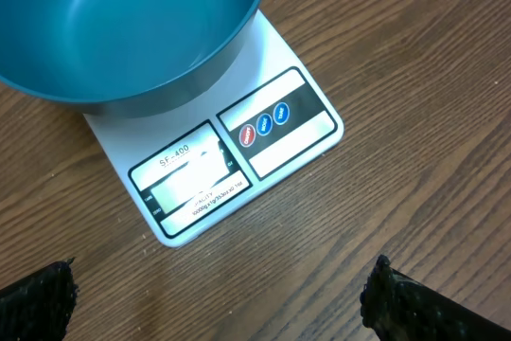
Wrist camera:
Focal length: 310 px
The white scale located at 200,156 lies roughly 12.6 centimeters from the fingertips.
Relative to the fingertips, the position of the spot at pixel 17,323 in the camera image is lower.
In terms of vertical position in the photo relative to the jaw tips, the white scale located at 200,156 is further up.
